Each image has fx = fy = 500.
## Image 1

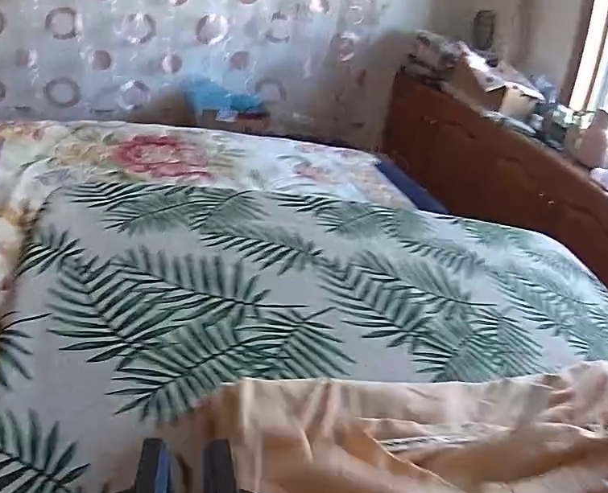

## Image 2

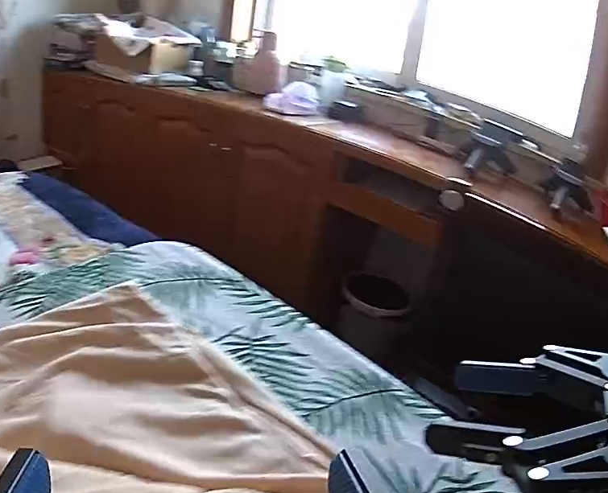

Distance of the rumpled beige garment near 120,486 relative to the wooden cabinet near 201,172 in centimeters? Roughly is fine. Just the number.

147

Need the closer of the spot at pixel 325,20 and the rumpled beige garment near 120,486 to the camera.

rumpled beige garment near 120,486

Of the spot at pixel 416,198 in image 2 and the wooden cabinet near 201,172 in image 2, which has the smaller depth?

spot at pixel 416,198 in image 2

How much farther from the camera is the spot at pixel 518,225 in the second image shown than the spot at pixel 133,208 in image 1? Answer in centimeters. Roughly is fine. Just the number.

29

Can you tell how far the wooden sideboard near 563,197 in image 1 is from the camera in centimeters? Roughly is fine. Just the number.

156

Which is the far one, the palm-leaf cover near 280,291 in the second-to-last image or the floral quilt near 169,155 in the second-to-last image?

floral quilt

